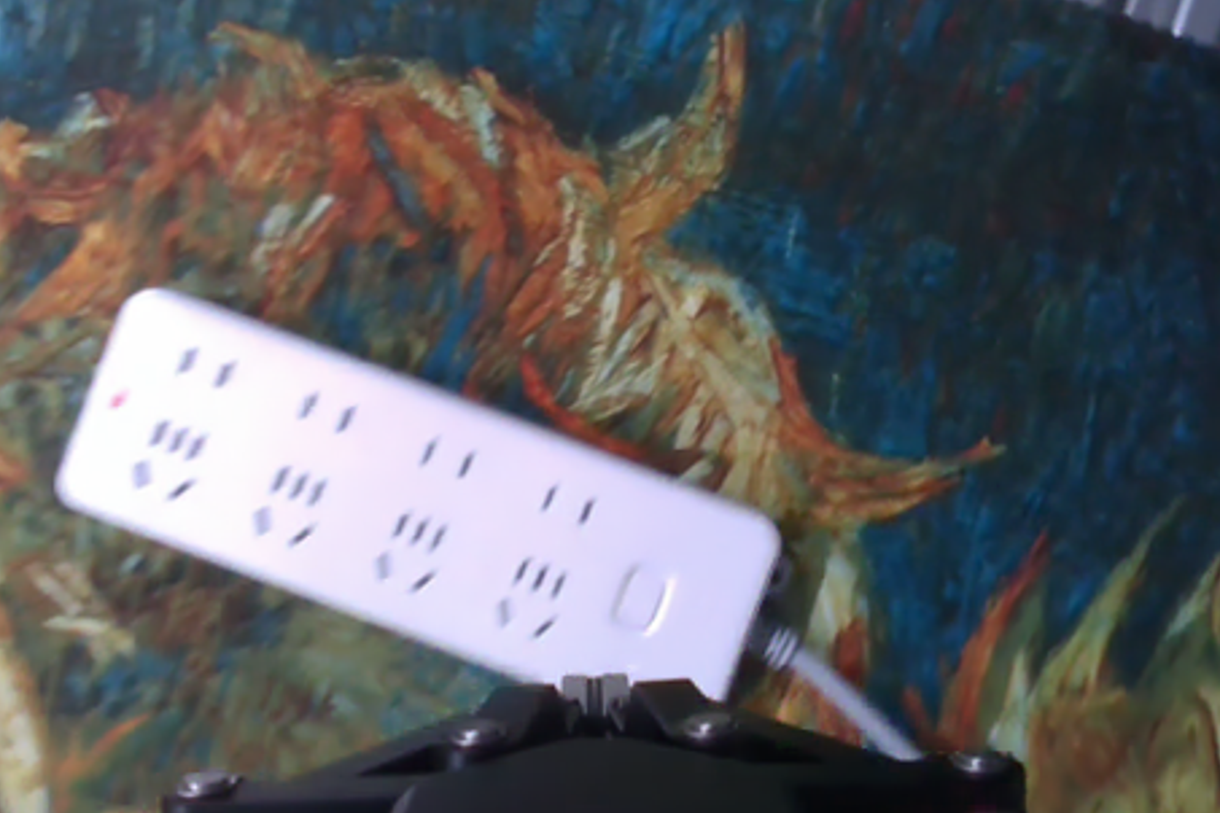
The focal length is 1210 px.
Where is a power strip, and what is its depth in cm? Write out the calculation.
Pixel: (265, 453)
Endpoints: (92, 386), (746, 636)
Apparent span = √((746 - 92)² + (636 - 386)²) = 700 px
Real span ≈ 22.8 cm
Depth = focal length · real span / apparent span = 1210 · 22.8 / 700 = 39.4 cm
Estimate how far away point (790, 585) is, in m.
0.418
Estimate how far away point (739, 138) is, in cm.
42.2
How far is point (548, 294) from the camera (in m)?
0.423
